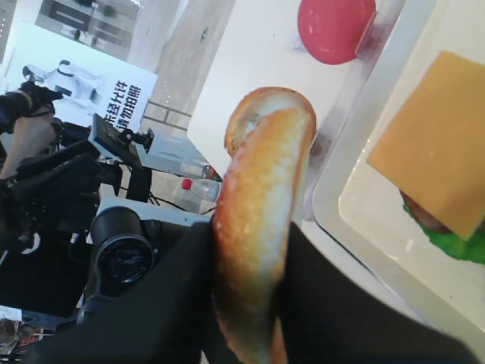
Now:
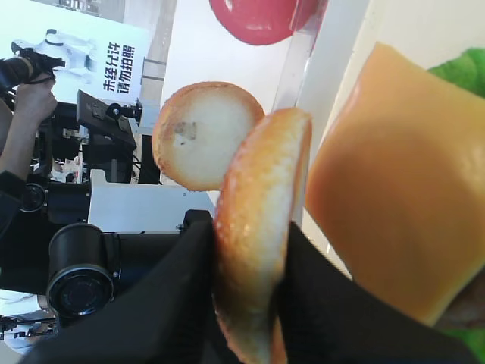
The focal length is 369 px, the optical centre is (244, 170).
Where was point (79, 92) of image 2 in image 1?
[95, 114]
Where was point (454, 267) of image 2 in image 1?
out of view
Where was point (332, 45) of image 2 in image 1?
[388, 66]
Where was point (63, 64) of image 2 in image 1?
[68, 95]
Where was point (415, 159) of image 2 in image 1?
[474, 115]
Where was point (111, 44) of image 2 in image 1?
[119, 82]
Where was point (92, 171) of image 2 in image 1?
[102, 184]
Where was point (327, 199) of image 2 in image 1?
[397, 156]
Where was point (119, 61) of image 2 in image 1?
[123, 99]
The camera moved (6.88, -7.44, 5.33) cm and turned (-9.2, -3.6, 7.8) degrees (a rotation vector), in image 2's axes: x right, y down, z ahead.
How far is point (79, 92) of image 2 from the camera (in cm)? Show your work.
Same point in image 1: (95, 114)
Lens distortion: small
With the camera's turn undone = (95, 114) rotated by (9.2, 3.6, -7.8) degrees = (107, 73)
Disparity in x = 107 - 79 = 28 px
Pixels from centre = 107 - 244 = -137 px
Depth = (focal length × move right - pixels from centre × move ahead) / disparity = (369 × 6.88 - (-137) × 5.33) / 28 = (2538.72 - (-730.21)) / 28 = 3268.93 / 28 = 116.7 cm
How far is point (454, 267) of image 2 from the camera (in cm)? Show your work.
Same point in image 1: out of view, so can't triangulate
Depth ≈ 11.7 cm
